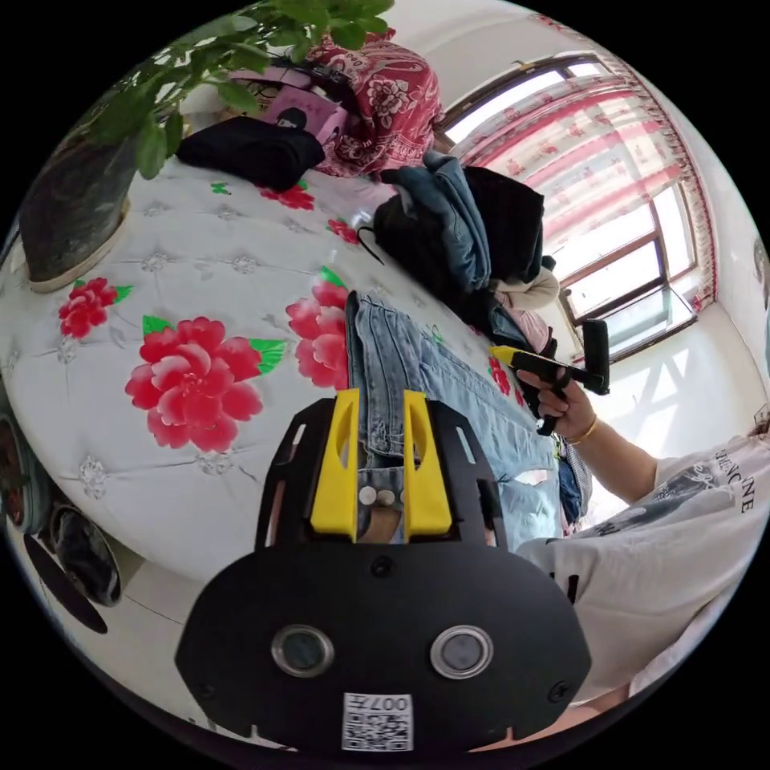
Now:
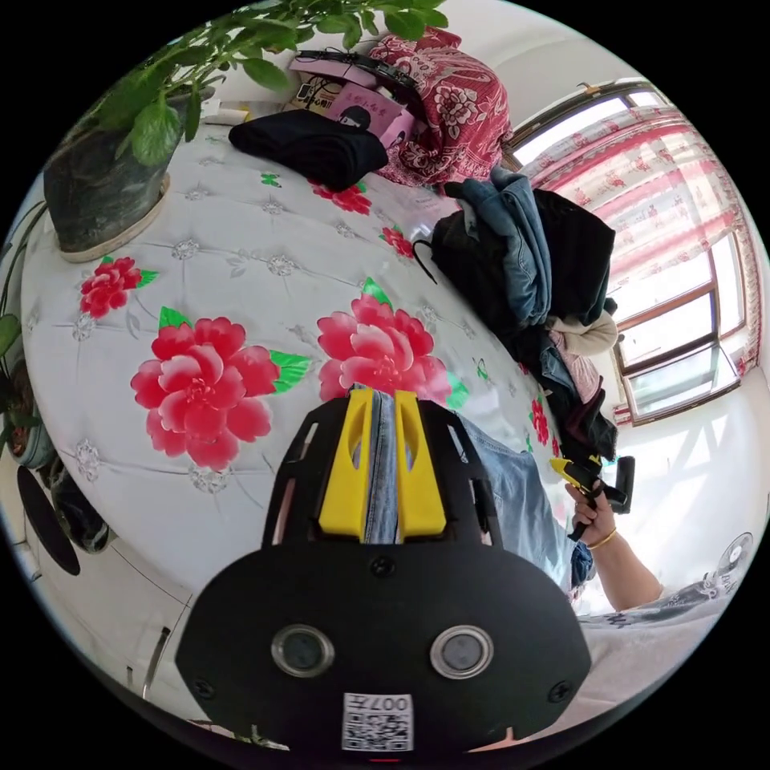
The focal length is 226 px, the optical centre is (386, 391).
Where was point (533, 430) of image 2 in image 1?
[494, 383]
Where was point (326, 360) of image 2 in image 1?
[299, 341]
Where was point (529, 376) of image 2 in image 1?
[482, 336]
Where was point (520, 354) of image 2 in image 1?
[469, 317]
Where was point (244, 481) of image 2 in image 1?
[247, 458]
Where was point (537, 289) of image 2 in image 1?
[476, 256]
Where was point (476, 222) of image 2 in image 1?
[413, 204]
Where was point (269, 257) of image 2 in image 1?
[233, 258]
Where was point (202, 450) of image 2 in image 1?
[204, 436]
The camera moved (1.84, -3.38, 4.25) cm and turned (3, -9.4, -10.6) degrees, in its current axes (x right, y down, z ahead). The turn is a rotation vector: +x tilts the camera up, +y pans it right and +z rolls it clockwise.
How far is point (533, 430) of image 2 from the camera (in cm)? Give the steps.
Match in image 1: (494, 383)
Lens distortion: too large to triangulate
Estimated depth ≈ 67.3 cm
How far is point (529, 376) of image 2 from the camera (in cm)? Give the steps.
Match in image 1: (482, 336)
Lens distortion: too large to triangulate
Estimated depth ≈ 77.5 cm
